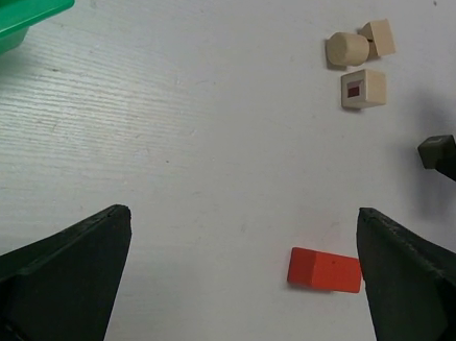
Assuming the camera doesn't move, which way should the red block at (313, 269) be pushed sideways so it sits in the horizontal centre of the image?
Left.

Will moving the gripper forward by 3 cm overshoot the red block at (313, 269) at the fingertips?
No.

